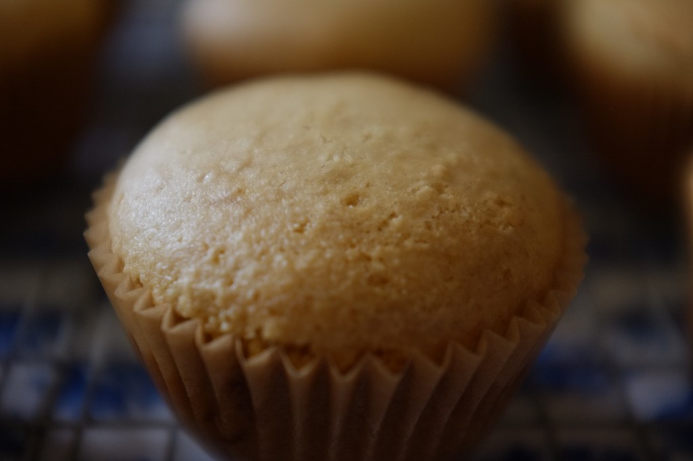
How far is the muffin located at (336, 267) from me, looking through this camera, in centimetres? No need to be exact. 15 centimetres
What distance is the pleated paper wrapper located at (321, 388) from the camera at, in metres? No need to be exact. 0.15 metres
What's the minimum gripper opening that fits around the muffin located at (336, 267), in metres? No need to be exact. 0.07 metres
